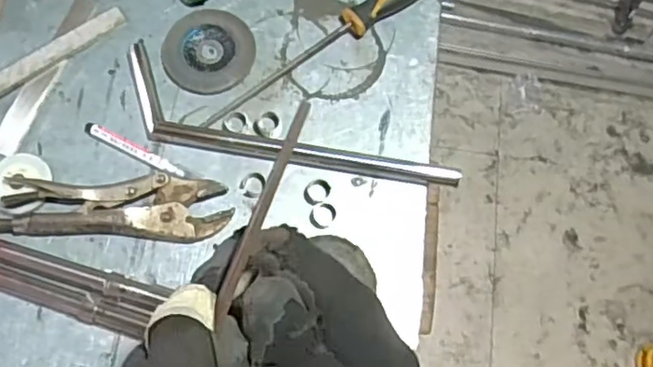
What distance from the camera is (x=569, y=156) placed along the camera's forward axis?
1.62 metres

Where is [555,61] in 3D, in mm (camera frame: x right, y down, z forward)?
(614, -333, 1691)

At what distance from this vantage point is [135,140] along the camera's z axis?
1.958ft

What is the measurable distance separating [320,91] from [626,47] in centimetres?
140.1

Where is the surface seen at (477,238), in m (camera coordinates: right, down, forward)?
(0.364, 0.134, 1.523)

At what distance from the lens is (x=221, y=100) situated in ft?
2.02

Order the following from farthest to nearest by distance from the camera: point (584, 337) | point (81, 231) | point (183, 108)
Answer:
1. point (584, 337)
2. point (183, 108)
3. point (81, 231)

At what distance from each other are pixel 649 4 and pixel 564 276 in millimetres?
813

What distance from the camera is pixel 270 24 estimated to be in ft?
2.12

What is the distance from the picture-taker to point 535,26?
1.73 m

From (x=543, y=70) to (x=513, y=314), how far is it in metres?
0.66

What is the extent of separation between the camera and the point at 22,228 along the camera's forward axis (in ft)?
1.78

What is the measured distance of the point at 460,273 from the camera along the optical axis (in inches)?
58.61

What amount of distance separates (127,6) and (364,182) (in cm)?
32.0

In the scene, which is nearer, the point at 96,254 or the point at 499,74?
the point at 96,254

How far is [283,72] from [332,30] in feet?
0.23

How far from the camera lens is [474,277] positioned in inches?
58.73

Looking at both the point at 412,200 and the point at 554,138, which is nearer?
the point at 412,200

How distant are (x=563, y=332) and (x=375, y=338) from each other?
1320mm

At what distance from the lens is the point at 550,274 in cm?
151.6

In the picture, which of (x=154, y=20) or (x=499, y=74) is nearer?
(x=154, y=20)

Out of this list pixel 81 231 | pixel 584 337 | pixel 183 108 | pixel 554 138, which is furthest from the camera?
pixel 554 138

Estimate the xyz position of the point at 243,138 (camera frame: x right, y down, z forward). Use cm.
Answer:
(-8.5, -4.6, 60.6)
